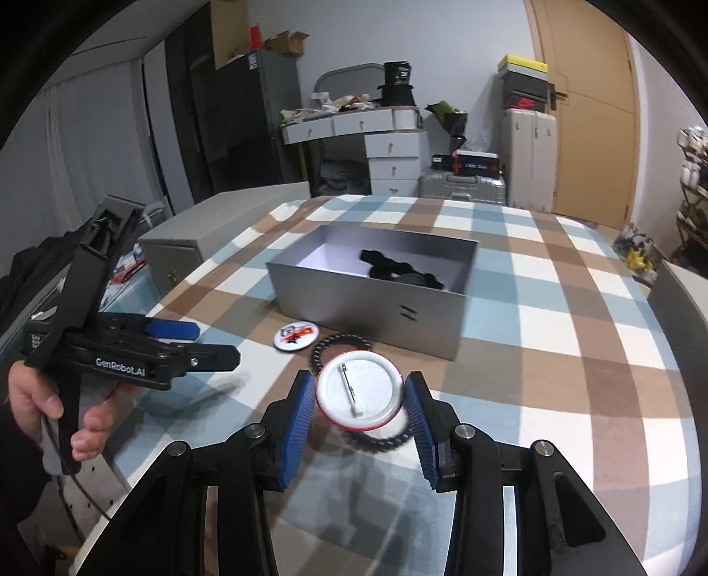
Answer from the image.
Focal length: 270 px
Camera-to-point at (508, 300) range? Measure in centimetres. Answer in a sentence. Its depth is about 26.0 centimetres.
how far away is the point at (584, 204) from the camera in this shot
Measure in centimetres. Tell me briefly. Around 146.6 centimetres.
At which pixel can you see a checked tablecloth, and how far away, in centimetres? It may not be in the frame, in which case answer "n/a". (553, 355), 19.3 centimetres
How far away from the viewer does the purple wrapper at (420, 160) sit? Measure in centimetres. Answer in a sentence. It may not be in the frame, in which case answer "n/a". n/a
Locate a round pin badge with one point. It may not be in the frame, in which case answer "n/a". (359, 397)
